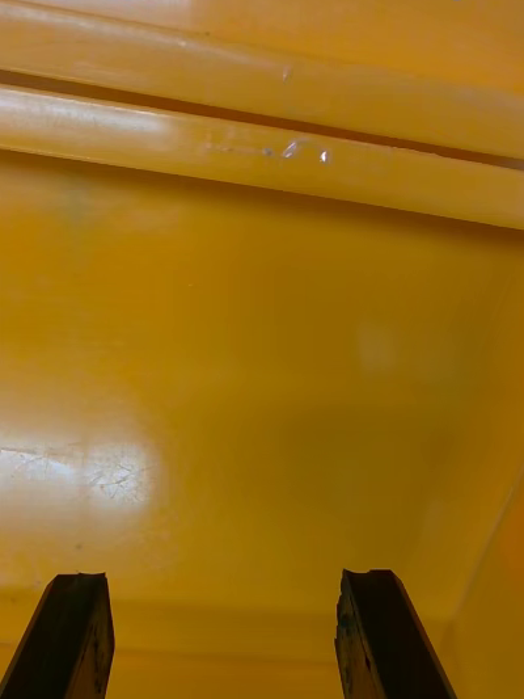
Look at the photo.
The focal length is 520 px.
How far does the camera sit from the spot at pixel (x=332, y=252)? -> About 0.210 metres from the camera.
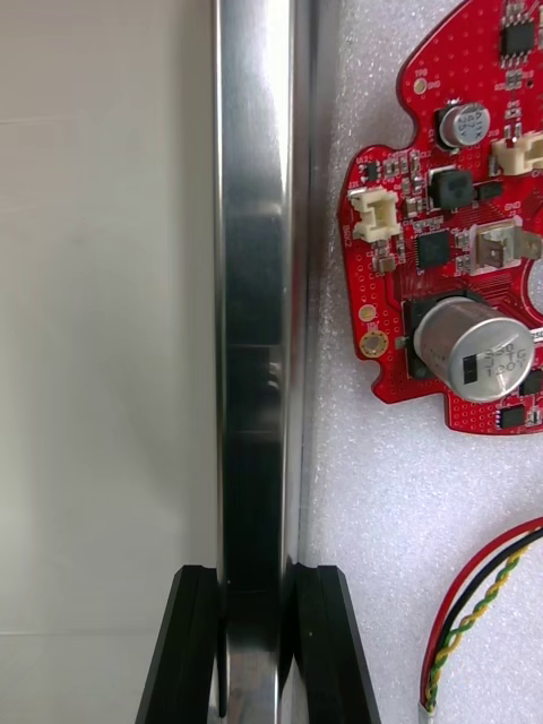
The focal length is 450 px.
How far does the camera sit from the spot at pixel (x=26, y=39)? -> About 0.087 metres from the camera.
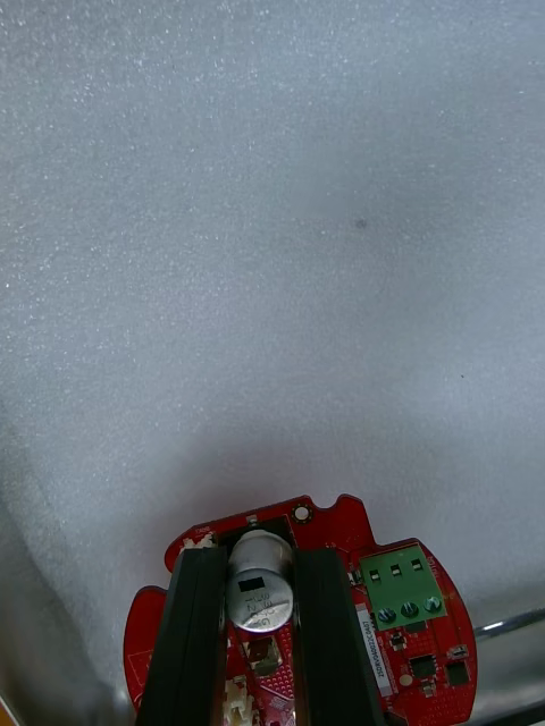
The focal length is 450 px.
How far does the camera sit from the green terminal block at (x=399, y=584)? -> About 0.103 metres from the camera.
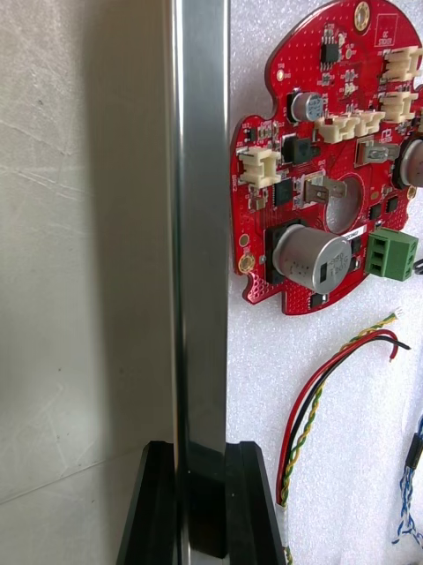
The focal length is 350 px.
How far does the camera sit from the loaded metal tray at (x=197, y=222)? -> About 0.070 metres from the camera.
